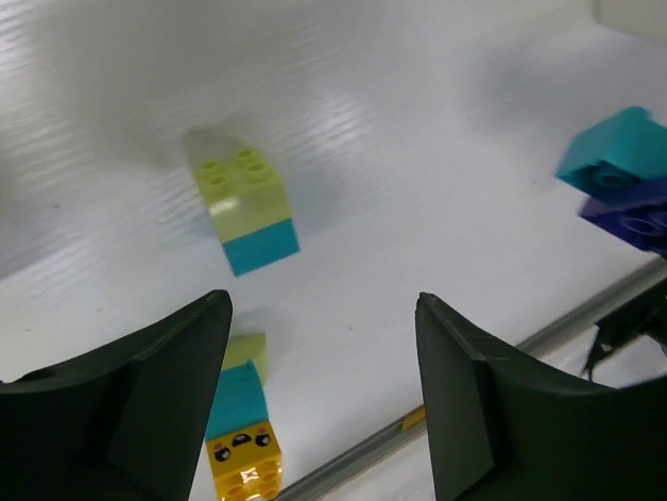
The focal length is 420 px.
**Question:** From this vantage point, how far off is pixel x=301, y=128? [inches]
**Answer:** I'd say 7.5 in.

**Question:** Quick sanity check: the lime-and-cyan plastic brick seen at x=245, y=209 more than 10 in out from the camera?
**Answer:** nope

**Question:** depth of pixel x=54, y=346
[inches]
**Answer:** 7.7 in.

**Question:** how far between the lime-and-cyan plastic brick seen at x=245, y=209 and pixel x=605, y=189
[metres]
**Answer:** I'd say 0.136 m.

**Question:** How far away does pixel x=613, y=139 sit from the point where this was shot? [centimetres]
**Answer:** Close to 13.7 cm.

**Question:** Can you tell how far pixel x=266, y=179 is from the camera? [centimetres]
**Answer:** The camera is 16.7 cm from pixel x=266, y=179.

